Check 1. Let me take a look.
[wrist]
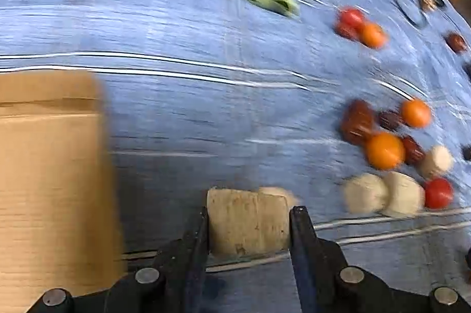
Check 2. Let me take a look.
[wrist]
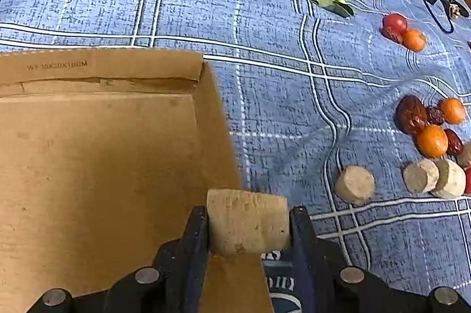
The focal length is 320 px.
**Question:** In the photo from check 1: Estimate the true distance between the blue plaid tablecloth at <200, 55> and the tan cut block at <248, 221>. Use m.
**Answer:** 0.186 metres.

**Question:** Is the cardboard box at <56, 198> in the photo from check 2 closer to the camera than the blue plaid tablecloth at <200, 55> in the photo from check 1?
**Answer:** Yes.

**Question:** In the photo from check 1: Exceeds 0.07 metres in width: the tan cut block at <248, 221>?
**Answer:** No.

